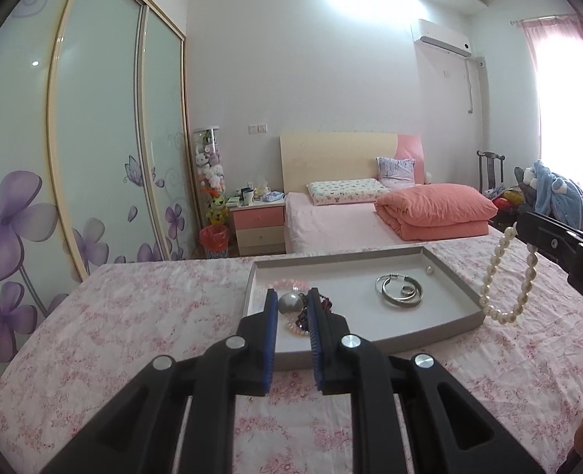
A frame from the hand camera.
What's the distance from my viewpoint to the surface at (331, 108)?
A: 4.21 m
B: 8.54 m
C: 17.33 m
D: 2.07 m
D: 2.07 m
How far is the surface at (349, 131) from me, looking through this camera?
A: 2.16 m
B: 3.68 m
A: 2.16 m
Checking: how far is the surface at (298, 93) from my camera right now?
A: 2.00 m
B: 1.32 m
A: 2.00 m
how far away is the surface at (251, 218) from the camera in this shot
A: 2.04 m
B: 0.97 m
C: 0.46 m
A: 2.04 m
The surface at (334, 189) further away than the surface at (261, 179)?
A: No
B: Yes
A: No
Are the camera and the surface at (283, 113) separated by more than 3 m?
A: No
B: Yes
A: No
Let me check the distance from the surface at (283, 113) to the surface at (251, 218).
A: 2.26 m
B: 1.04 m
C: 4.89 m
B: 1.04 m
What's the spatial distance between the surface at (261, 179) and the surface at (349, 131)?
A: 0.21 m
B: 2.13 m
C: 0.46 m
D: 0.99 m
D: 0.99 m
